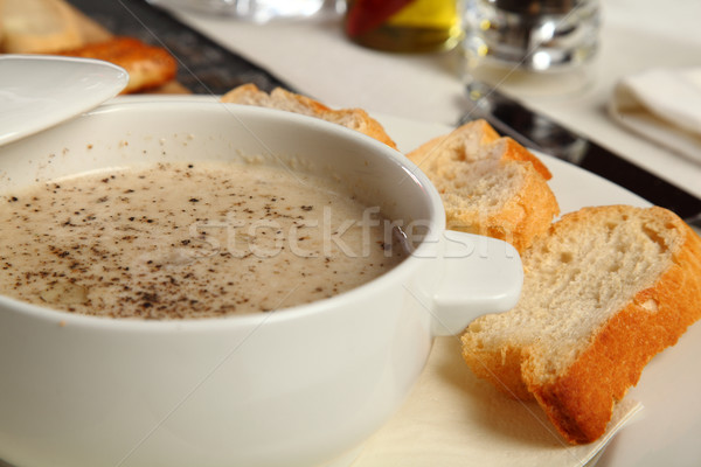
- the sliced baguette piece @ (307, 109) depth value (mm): 426
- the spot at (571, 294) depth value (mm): 358
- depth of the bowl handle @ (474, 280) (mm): 301
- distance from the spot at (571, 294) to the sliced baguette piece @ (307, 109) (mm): 125
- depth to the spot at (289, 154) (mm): 359
